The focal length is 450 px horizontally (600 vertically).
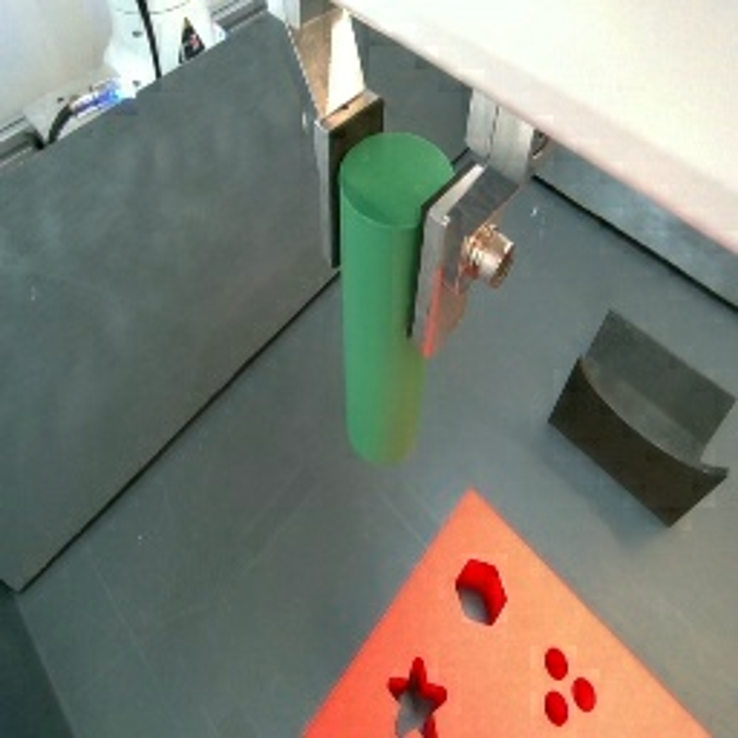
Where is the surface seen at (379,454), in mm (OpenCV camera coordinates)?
(8, 27, 200)

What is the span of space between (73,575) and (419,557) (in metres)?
0.285

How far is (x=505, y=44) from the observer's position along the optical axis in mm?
72

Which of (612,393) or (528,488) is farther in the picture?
(612,393)

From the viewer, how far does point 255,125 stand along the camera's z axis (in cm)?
44.5

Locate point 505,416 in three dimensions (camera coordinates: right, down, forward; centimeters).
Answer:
(13.9, 3.2, 43.1)

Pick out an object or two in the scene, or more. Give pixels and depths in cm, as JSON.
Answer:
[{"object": "long green cylindrical peg", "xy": [384, 304], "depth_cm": 14.2}]

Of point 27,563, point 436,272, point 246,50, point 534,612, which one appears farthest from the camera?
point 246,50

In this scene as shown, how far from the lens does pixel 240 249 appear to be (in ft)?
1.453

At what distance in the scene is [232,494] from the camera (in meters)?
0.398

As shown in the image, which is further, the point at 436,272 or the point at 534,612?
the point at 534,612

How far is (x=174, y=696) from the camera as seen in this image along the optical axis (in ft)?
1.080

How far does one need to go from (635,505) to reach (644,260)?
0.799 ft

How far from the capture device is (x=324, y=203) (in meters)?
0.144

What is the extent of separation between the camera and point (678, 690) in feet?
1.075

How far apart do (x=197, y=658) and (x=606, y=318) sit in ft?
1.428

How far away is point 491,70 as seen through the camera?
2.96 inches

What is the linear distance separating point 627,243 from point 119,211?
545mm
